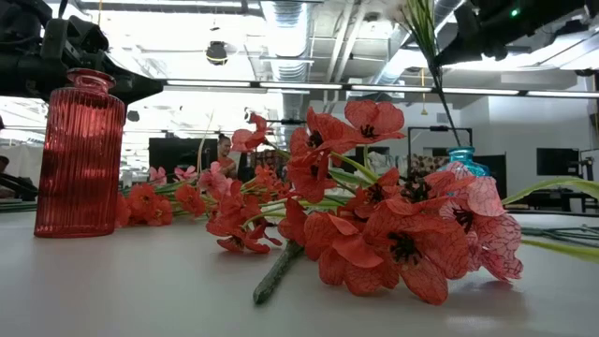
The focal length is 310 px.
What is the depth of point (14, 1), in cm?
37.9
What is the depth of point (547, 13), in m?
0.421
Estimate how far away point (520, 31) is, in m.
0.448
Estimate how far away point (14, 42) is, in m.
0.385
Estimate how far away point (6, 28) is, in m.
0.374
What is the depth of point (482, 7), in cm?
46.5
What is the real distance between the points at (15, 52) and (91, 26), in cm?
9.3
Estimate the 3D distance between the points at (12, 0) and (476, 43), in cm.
60.7
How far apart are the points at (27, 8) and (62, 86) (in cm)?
11.2
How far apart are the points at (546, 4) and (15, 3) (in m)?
0.690
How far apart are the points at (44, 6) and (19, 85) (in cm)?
12.1
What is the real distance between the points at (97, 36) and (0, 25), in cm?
10.0
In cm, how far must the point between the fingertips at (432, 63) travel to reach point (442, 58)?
2.3
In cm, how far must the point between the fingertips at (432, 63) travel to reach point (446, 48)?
3.8
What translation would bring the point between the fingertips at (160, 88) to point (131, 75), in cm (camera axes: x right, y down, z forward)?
-3.1, -1.3, -1.7
